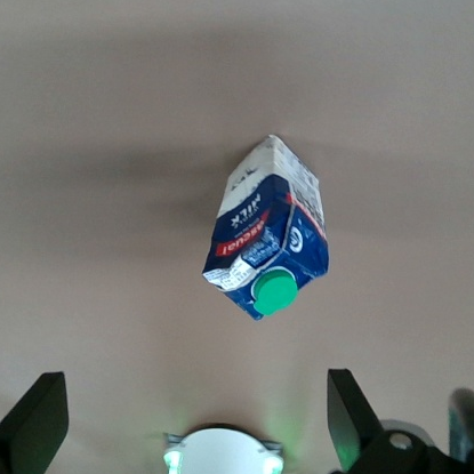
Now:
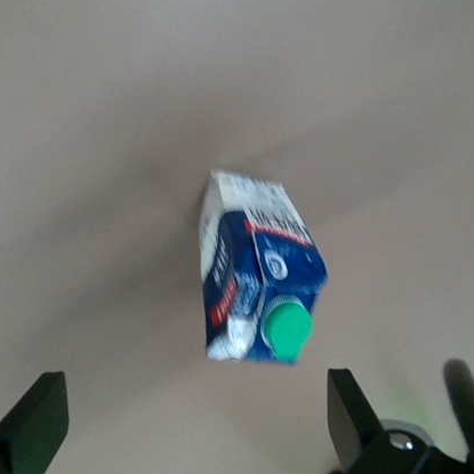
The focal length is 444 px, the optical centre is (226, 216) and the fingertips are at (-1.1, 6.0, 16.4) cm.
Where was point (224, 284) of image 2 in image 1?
[240, 228]
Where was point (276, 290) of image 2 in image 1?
[287, 258]
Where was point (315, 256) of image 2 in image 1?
[325, 250]
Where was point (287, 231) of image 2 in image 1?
[313, 218]
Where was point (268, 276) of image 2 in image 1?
[287, 244]
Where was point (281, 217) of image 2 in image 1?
[311, 204]
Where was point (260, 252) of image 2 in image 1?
[291, 223]
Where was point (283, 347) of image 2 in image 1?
[263, 302]
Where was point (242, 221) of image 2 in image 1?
[286, 189]
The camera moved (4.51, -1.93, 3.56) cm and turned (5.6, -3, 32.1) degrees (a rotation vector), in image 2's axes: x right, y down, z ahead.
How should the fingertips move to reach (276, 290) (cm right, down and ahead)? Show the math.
In image 1: (287, 258)
Lens distortion: small
Corrected for the turn = (287, 258) rotated by (-5.6, 3, -32.1) degrees = (336, 254)
Disparity in x = 336 - 276 = 60 px
Pixels from centre = 336 - 226 = 110 px
Depth = (focal length * move right - pixels from centre * move ahead) / disparity = (444 * 4.51 - 110 * 3.56) / 60 = (2002.44 - 391.6) / 60 = 1610.84 / 60 = 26.8 cm
Right of the camera = (x - centre x) * depth / focal length = (276 - 226) * 26.8 / 444 = 3.0 cm
Down from the camera = (y - centre y) * depth / focal length = (290 - 216) * 26.8 / 444 = 4.5 cm
Offset = (right, down, depth) - fingertips = (3.0, 4.5, 26.8) - (-1.1, 6.0, 16.4) = (4.1, -1.5, 10.4) cm
Between the fingers? no
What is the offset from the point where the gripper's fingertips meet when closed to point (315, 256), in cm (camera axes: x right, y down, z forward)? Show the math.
In image 1: (325, 250)
Lens distortion: small
Corrected for the turn = (325, 250) rotated by (-5.6, 3, -32.1) degrees = (364, 227)
Disparity in x = 364 - 315 = 49 px
Pixels from centre = 364 - 226 = 138 px
Depth = (focal length * move right - pixels from centre * move ahead) / disparity = (444 * 4.51 - 138 * 3.56) / 49 = (2002.44 - 491.28) / 49 = 1511.16 / 49 = 30.8 cm
Right of the camera = (x - centre x) * depth / focal length = (315 - 226) * 30.8 / 444 = 6.2 cm
Down from the camera = (y - centre y) * depth / focal length = (256 - 216) * 30.8 / 444 = 2.8 cm
Offset = (right, down, depth) - fingertips = (6.2, 2.8, 30.8) - (-1.1, 6.0, 16.4) = (7.3, -3.2, 14.4) cm
Between the fingers? no
